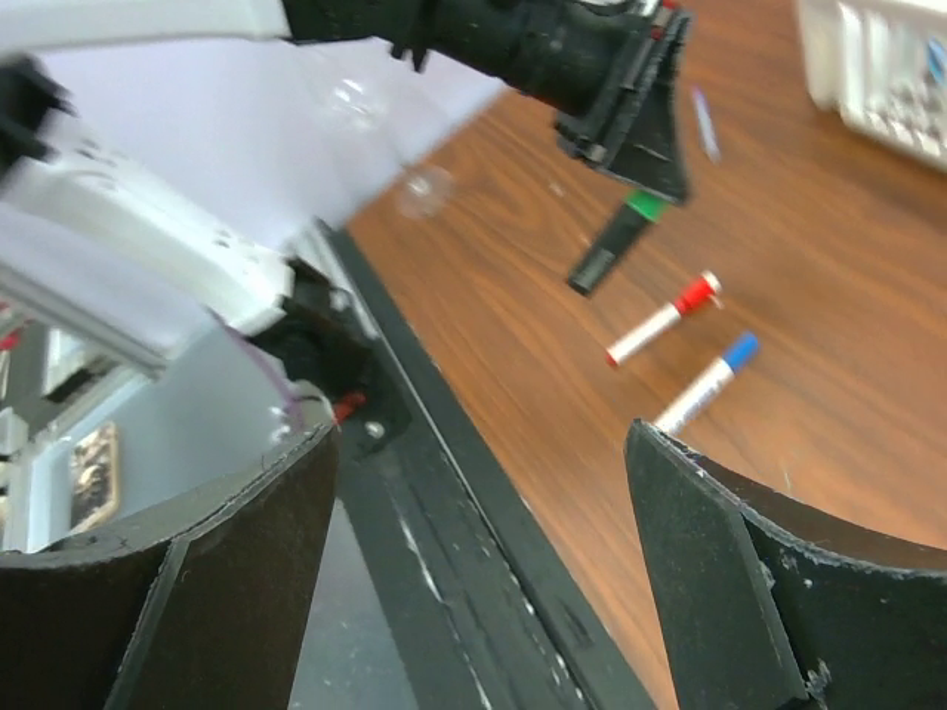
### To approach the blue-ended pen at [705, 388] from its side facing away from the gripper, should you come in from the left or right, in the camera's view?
right

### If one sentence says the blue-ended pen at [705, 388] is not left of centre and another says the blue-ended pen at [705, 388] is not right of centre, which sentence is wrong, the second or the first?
the second

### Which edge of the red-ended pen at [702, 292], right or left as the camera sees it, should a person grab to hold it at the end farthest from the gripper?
right

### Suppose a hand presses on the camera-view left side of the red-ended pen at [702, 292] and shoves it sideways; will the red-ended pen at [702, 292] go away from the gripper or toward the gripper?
away from the gripper

